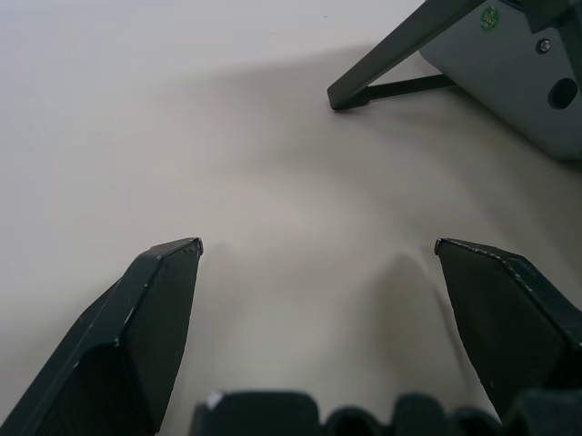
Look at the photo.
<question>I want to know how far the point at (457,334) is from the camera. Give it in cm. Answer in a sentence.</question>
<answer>From where the picture was taken, the point at (457,334) is about 9.5 cm away.</answer>
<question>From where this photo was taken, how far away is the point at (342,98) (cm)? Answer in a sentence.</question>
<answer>The range from the camera to the point at (342,98) is 15.5 cm.</answer>
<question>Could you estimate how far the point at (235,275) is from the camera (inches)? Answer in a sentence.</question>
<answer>The camera sees the point at (235,275) at a depth of 4.1 in.</answer>
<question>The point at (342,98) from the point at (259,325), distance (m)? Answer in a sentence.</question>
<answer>The point at (259,325) lies at a distance from the point at (342,98) of about 0.105 m.</answer>
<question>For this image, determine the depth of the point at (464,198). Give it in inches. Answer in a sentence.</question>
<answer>The distance between the lens and the point at (464,198) is 5.0 in.</answer>
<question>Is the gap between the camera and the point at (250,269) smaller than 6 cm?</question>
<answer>No</answer>
